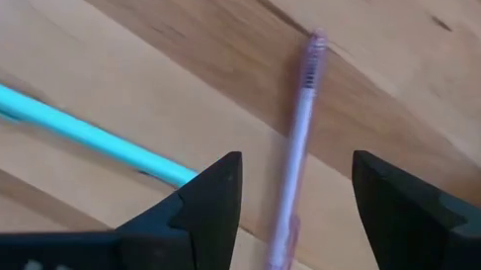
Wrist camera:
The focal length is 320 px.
1. How far off are the gripper fingertips from the pen at (295, 148)?
42 millimetres
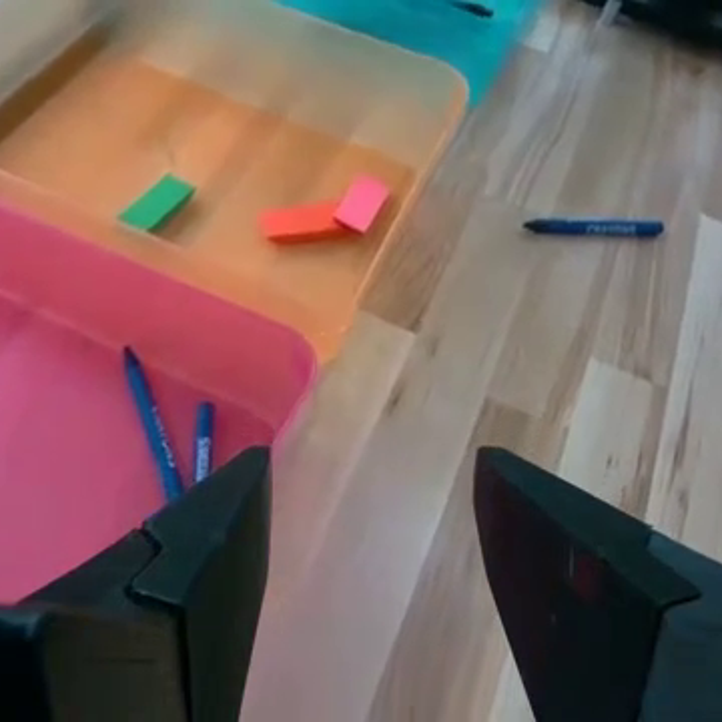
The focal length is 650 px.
2. How far off are the gripper fingertips from the green eraser at (157, 203)?
290 millimetres
